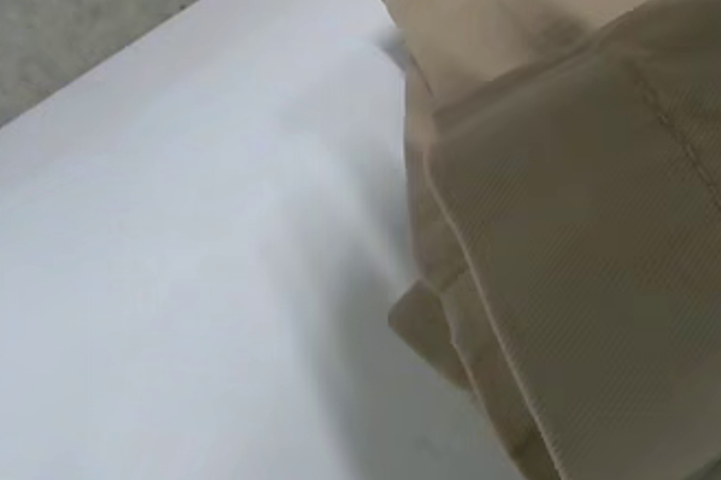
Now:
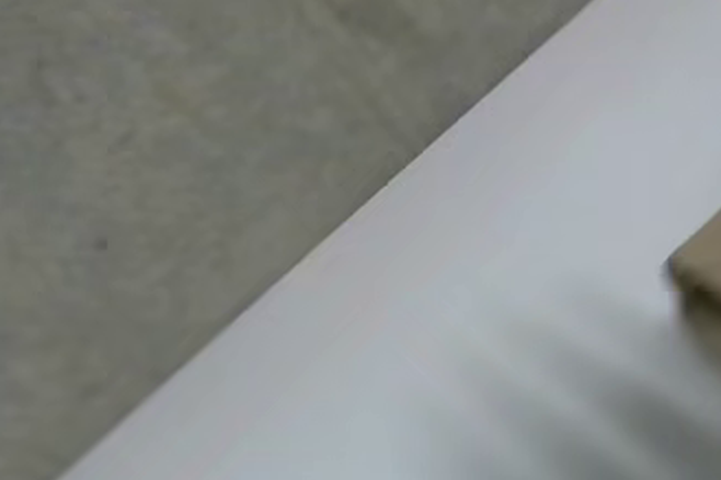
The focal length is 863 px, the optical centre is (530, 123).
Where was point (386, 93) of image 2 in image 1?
out of view
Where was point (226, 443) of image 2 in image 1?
[232, 54]
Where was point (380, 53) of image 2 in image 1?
out of view
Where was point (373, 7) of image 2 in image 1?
out of view
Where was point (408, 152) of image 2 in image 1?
out of view
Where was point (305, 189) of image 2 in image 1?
out of view
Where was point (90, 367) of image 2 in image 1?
out of view
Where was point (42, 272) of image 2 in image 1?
out of view
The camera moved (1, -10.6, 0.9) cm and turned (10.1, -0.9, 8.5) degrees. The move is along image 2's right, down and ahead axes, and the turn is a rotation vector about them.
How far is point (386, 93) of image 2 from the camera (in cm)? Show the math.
In image 1: out of view, so can't triangulate
Depth ~ 64.6 cm
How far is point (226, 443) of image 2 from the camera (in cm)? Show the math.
In image 1: (232, 54)
Lens distortion: small
With the camera's turn undone = (232, 54) rotated by (-10.1, 0.9, -8.5) degrees = (250, 250)
Disparity in y = 250 - 443 = -193 px
Pixels from centre = 250 - 123 = 127 px
Depth = (focal length * move down - pixels from centre * move ahead) / disparity = (863 * (-10.6) - 127 * 0.9) / (-193) = (-9147.8 - 114.3) / (-193) = -9262.1 / (-193) = 48.0 cm
